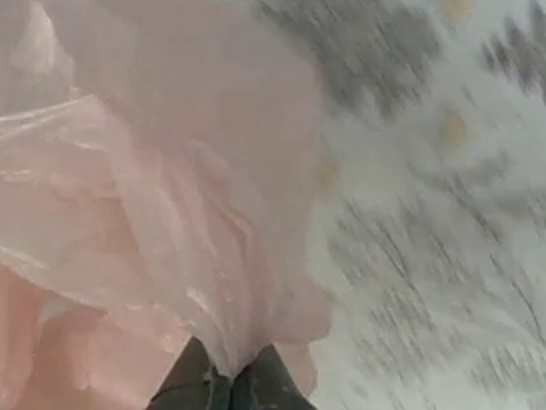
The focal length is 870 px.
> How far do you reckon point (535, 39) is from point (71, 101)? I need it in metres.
0.239
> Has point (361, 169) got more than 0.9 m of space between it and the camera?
no
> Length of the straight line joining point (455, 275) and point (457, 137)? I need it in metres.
0.058
